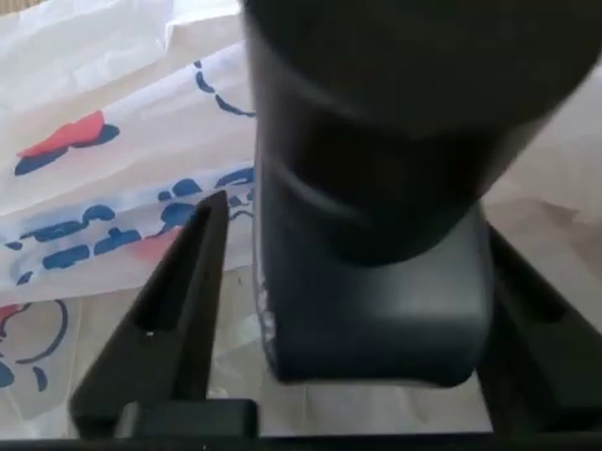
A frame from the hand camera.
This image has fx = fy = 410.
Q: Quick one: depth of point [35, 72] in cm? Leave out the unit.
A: 18.1
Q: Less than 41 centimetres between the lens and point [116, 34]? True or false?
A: true
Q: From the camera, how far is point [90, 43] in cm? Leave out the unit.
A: 18.4
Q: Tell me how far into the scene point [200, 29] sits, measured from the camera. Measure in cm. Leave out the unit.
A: 17.5
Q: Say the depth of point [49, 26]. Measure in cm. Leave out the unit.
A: 18.1
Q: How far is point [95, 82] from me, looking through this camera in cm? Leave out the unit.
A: 17.1
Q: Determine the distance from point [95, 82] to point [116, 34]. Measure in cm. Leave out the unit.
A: 3.0
